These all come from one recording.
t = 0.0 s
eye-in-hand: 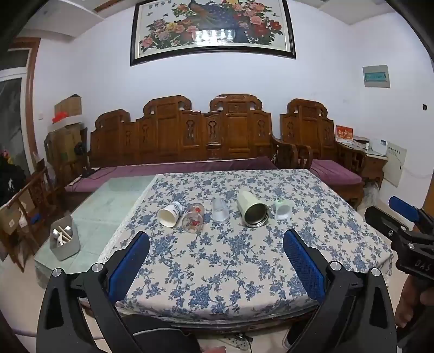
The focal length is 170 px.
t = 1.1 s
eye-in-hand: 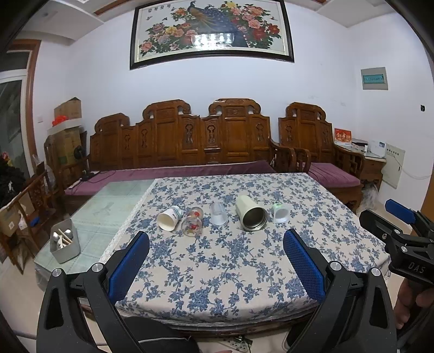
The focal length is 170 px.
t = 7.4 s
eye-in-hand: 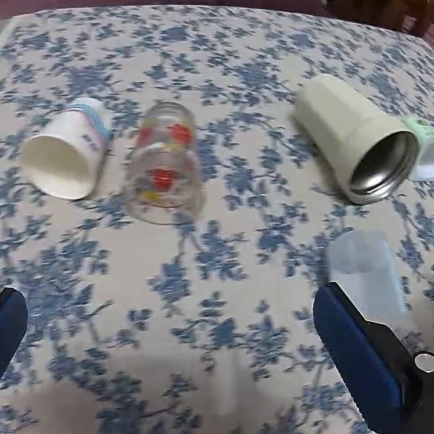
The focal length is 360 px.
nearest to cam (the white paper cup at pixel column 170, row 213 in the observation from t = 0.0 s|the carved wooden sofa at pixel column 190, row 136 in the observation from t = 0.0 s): white paper cup
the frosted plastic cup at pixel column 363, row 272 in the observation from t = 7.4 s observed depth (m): 0.273
